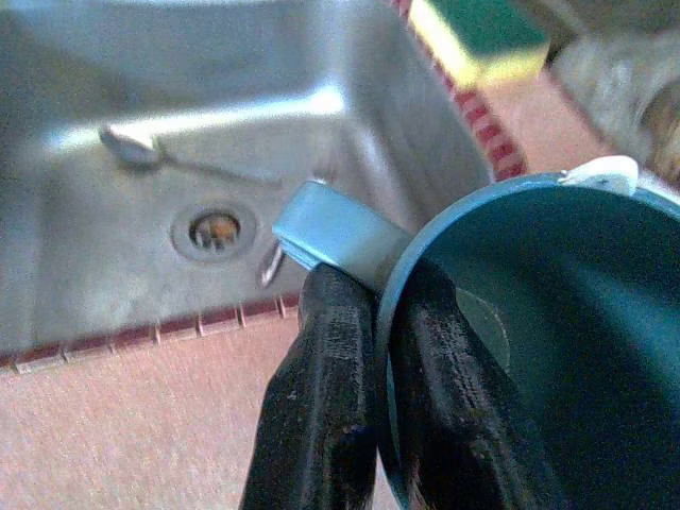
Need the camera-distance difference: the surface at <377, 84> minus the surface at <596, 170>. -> 362 mm.
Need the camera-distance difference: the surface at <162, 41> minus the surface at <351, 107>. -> -82 mm.
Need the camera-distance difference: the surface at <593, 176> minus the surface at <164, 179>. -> -379 mm.
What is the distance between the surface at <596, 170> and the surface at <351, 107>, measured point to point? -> 433 mm.
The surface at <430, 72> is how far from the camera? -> 334 mm.
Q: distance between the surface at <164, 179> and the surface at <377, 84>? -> 240 mm.
